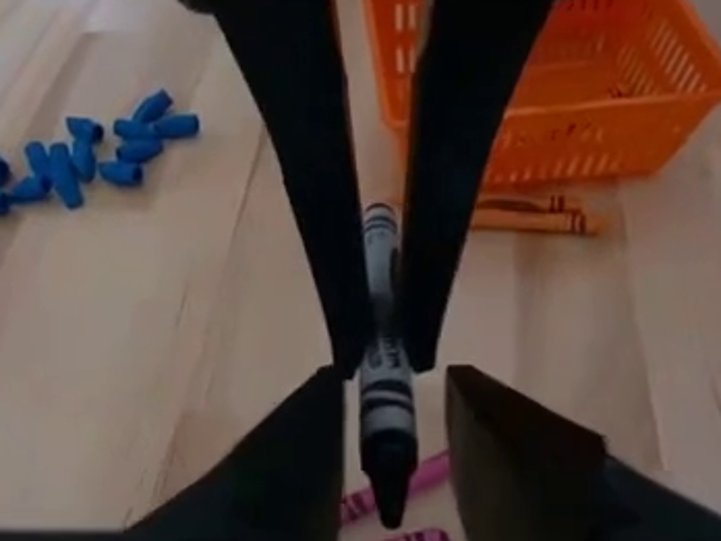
### Between the point at (344, 303) and the point at (69, 436), how much farther out is the latter, in millimeters? No need to be exact.
158 millimeters

### Is the point at (425, 243) in excess of 200 millimeters from the lens? True or false?
False

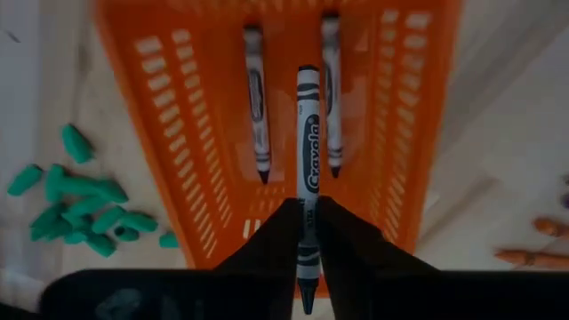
### Between the point at (386, 103) and the point at (511, 150), how much farther out is the latter, in millimeters? No need to be exact.
31 millimeters

### Is the point at (409, 89) in excess of 70 millimeters from the lens? True or false?
True

